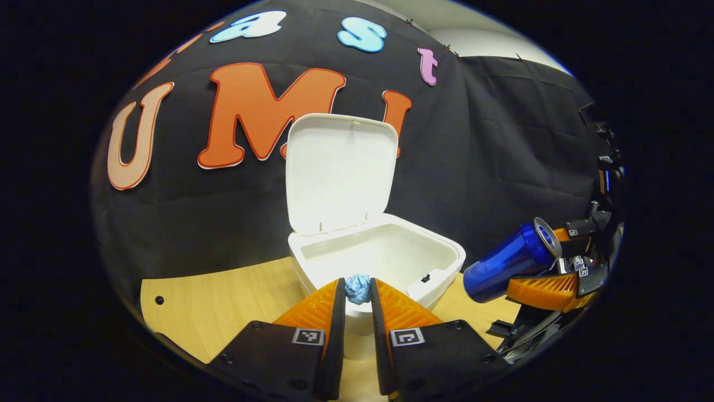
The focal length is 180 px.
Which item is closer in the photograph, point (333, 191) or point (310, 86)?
point (333, 191)

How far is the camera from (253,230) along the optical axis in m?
0.444

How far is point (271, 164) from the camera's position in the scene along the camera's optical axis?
405 mm

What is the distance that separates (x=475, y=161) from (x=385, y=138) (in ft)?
2.474

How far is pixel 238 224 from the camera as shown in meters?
0.406

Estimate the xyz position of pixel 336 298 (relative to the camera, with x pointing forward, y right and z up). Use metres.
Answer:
(0.117, -0.016, -0.080)

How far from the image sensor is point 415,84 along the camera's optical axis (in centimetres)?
54.4

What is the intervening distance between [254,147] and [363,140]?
0.890 ft

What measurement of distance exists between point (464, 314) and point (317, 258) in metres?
0.443

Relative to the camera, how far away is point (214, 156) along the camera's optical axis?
29.5 cm

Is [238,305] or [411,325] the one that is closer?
[411,325]

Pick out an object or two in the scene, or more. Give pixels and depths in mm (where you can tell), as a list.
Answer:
- black cloth wall [502, 156]: 625 mm
- wooden table [223, 301]: 322 mm
- can [510, 259]

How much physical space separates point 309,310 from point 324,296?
0.078 ft

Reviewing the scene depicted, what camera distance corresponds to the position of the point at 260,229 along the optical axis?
454mm

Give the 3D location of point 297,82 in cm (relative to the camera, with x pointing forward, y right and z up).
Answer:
(32.4, -14.7, 34.6)

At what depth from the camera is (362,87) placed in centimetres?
43.3

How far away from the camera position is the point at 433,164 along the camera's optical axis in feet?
2.490

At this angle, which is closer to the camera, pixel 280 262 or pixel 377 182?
pixel 377 182
